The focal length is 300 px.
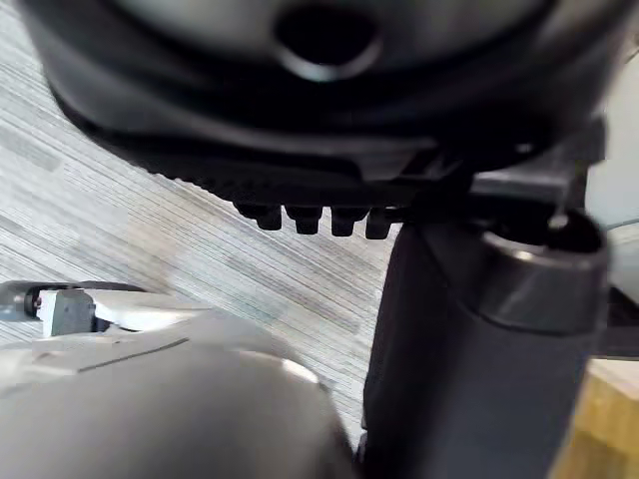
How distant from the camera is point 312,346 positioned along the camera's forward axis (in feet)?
1.868

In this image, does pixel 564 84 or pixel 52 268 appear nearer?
pixel 564 84

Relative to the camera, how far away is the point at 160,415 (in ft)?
0.291

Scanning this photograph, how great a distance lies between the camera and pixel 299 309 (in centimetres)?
57.0

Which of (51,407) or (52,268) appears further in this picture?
(52,268)

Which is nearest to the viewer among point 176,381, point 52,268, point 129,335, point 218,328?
point 176,381

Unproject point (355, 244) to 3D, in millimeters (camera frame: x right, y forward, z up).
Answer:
(51, 617, 21)

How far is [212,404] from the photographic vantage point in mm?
97

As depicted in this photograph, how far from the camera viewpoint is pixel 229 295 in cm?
54.2

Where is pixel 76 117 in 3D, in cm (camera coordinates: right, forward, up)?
(-4.7, 5.4, 2.5)

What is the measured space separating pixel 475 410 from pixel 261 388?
8.3 cm

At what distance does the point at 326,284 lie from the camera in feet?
1.938

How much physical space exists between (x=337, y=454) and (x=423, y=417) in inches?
1.44

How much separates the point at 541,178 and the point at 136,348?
15.2 cm

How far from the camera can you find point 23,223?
487 millimetres

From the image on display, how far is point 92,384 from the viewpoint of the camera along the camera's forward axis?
3.80 inches

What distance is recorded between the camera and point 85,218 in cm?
50.7

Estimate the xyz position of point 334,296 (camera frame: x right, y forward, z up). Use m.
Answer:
(0.007, 0.593, -0.084)

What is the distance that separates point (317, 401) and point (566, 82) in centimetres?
9.9

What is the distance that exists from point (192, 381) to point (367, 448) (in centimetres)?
7.3

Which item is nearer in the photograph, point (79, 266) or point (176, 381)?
point (176, 381)

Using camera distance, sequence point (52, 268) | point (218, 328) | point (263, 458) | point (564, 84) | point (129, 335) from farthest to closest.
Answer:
point (52, 268)
point (218, 328)
point (129, 335)
point (263, 458)
point (564, 84)

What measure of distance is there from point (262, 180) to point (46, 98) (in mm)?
703
